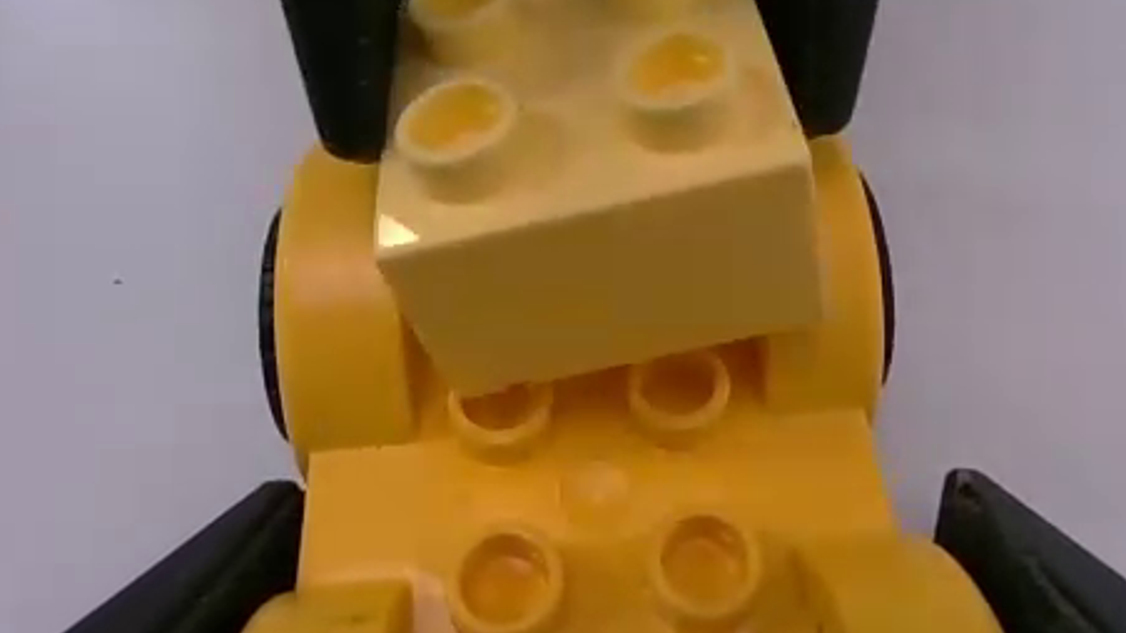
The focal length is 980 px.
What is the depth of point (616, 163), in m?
0.075
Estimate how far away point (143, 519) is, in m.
0.107
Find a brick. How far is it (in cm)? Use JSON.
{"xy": [594, 168], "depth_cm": 7.5}
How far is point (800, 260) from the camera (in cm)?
8.0
